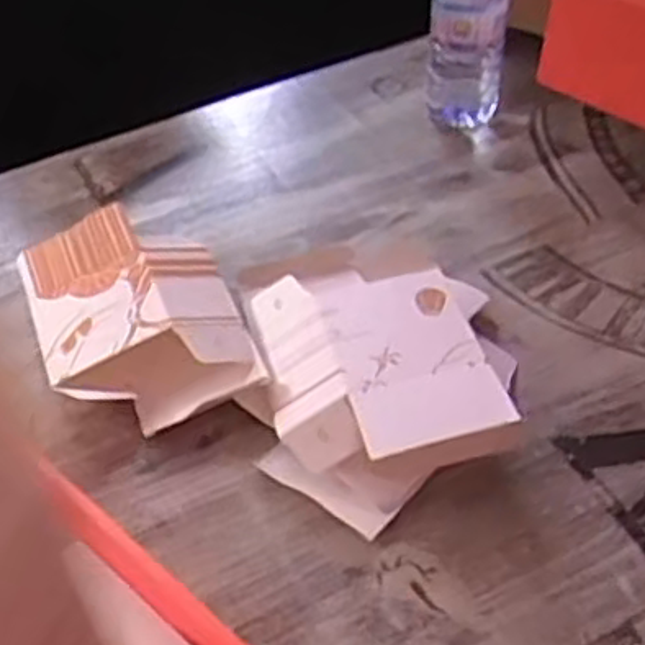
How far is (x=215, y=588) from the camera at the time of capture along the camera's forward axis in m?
0.53

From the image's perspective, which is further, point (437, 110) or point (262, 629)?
point (437, 110)

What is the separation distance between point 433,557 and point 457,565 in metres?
0.01

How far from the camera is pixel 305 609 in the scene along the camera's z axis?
1.696 feet

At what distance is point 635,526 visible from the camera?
0.55m

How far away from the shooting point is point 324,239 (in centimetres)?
72.1

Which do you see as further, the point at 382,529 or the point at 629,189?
the point at 629,189

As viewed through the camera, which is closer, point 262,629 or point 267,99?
point 262,629

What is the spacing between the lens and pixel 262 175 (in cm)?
77.2

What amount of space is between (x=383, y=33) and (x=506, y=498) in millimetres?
967

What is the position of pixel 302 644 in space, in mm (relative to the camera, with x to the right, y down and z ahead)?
(-11, 164, 504)

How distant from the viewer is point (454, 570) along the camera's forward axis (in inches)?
20.81

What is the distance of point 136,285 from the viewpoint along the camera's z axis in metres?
0.64

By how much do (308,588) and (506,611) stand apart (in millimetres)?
103

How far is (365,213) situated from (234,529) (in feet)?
0.93

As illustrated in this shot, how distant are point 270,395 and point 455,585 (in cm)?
15.6

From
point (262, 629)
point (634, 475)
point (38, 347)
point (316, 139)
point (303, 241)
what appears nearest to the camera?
point (262, 629)

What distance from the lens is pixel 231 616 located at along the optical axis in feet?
1.70

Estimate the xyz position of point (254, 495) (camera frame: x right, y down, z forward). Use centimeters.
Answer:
(-3.9, 9.9, 56.3)

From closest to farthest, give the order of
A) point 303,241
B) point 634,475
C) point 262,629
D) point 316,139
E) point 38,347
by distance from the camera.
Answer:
point 262,629 → point 634,475 → point 38,347 → point 303,241 → point 316,139

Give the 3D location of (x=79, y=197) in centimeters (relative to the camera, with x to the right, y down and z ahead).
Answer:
(-19.5, -10.0, 76.8)

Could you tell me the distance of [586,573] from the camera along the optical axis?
0.53 m

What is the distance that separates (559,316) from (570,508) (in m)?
0.15
